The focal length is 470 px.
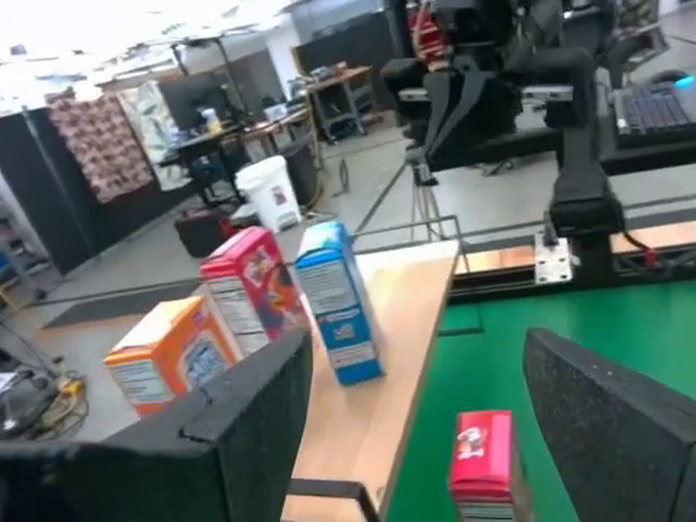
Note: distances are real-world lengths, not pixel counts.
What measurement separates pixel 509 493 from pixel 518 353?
0.31 m

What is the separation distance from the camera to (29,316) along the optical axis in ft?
14.18

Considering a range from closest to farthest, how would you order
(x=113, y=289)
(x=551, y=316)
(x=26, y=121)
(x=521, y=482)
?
(x=521, y=482)
(x=551, y=316)
(x=113, y=289)
(x=26, y=121)

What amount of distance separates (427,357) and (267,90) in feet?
17.65

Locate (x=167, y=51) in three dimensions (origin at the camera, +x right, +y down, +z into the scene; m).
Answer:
(-1.986, -2.317, 5.316)

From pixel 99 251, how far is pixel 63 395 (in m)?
2.95

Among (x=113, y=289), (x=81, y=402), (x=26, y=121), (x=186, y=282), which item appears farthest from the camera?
(x=26, y=121)

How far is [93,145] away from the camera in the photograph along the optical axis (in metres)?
5.30

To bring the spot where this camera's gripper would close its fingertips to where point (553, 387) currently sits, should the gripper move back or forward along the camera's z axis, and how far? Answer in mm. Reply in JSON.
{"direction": "back", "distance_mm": 19}

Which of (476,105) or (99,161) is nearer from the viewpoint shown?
(476,105)

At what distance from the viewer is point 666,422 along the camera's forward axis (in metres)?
0.06

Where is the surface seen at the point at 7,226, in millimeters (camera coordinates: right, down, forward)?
(-3216, -322, 4625)

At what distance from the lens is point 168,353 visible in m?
0.33

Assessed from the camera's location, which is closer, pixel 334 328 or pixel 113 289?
pixel 334 328

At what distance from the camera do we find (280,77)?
530.0 centimetres

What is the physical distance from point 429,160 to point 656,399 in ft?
1.05

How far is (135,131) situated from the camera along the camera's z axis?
220.81 inches

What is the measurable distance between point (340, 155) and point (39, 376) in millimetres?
3744

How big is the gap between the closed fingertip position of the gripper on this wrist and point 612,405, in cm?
4.6

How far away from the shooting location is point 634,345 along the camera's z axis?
20.96 inches

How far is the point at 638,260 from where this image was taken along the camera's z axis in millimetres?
654

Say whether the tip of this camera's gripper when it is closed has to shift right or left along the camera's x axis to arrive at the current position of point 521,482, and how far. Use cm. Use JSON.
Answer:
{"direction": "right", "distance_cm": 11.4}

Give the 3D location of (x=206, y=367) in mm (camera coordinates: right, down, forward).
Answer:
(-106, 80, 359)

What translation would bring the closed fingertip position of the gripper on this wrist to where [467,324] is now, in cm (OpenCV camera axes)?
(16.0, 7.3, 57.4)

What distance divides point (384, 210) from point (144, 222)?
10.948ft

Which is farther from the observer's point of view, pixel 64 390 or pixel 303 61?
pixel 303 61

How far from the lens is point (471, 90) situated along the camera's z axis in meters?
0.37
